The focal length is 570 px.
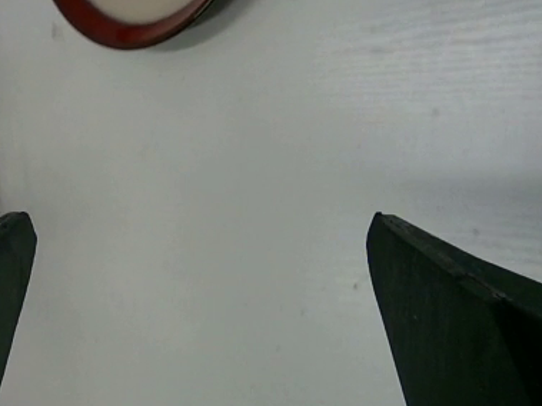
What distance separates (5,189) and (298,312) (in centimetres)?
29.6

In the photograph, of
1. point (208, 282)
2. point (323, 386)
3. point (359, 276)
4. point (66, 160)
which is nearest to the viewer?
point (359, 276)

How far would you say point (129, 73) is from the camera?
342mm

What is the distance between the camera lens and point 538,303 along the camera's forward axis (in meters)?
0.091

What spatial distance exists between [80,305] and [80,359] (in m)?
0.045

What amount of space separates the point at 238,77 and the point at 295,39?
0.132 ft

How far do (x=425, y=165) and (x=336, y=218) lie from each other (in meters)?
0.050

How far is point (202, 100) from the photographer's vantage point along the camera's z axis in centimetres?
31.1

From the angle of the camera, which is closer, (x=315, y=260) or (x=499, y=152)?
(x=499, y=152)

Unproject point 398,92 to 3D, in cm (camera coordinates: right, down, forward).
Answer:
(5.4, -4.8, 24.5)

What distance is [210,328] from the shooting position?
0.339 m

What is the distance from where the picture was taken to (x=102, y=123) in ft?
1.203

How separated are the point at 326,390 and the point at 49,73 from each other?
0.285 meters

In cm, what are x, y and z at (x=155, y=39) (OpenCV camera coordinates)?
(-6.2, -8.8, 29.3)

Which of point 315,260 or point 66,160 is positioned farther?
point 66,160

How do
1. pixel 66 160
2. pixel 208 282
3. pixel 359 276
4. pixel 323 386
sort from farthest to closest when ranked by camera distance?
pixel 66 160 → pixel 208 282 → pixel 323 386 → pixel 359 276

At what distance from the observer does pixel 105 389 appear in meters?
0.417

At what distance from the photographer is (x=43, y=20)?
387 mm

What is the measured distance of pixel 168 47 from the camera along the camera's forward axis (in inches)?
12.54

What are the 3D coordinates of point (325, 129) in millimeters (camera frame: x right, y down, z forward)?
(25, -35, 269)

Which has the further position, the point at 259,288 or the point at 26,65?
the point at 26,65

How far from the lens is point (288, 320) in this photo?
30.4 centimetres

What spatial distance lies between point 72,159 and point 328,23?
0.224 metres
